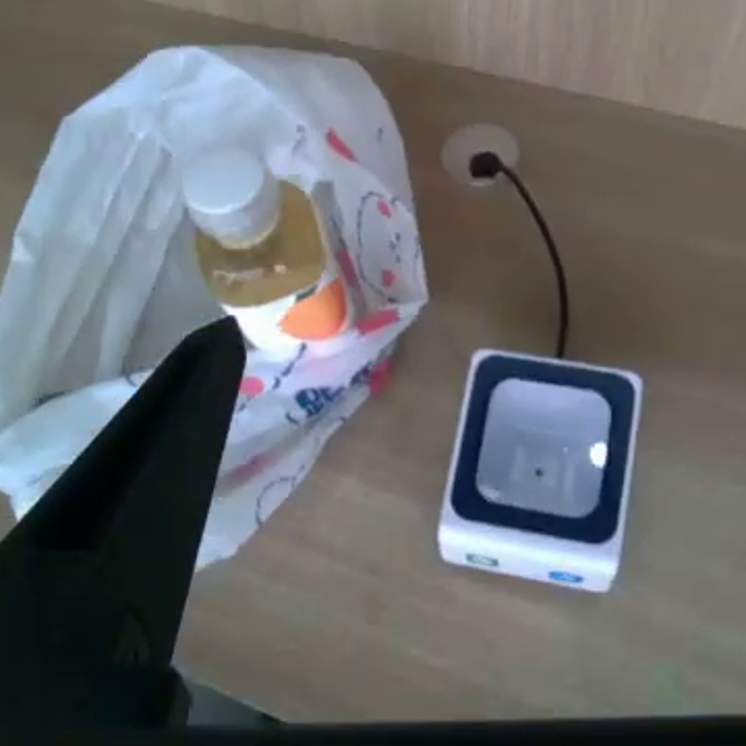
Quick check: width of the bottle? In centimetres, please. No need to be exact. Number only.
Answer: 6
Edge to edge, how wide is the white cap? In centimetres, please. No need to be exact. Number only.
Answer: 4
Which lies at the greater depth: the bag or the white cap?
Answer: bag
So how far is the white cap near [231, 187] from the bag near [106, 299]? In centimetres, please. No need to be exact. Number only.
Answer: 21
